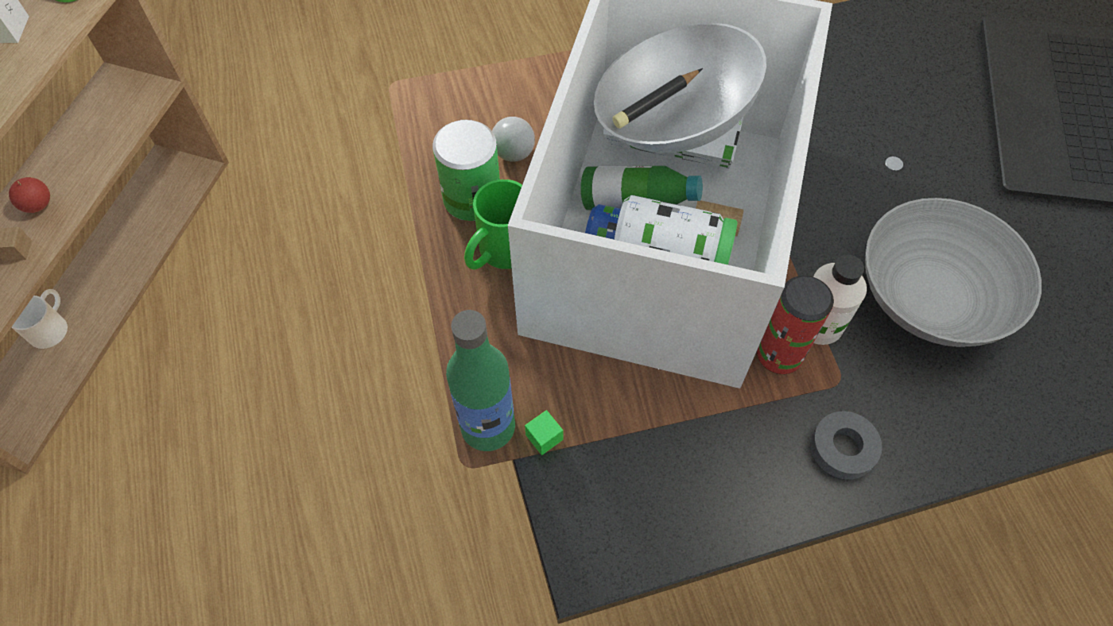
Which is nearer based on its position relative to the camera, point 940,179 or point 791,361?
point 791,361

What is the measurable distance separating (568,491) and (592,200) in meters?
0.353

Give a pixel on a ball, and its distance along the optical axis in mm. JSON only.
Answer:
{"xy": [513, 138], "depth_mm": 1090}

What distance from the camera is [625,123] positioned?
3.199ft

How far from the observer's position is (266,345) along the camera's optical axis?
192.6 cm

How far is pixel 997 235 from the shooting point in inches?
40.23

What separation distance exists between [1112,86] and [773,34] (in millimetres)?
534

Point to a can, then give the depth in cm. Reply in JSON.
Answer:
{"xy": [464, 164], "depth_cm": 99.5}

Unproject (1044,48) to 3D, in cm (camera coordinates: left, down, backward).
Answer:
(-68.2, -37.1, -121.8)

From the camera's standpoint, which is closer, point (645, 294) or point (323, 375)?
point (645, 294)

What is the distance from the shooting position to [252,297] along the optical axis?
198.7cm

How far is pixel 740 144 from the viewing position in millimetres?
1146

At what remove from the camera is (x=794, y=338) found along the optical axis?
0.907m

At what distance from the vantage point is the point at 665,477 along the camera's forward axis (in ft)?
3.043

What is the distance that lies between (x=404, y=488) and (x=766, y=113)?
1.063 meters

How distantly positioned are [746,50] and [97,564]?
1535 millimetres

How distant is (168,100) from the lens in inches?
74.53

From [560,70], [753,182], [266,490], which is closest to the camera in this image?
[753,182]

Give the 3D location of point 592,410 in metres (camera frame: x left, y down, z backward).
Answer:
(-0.040, 0.108, -0.964)
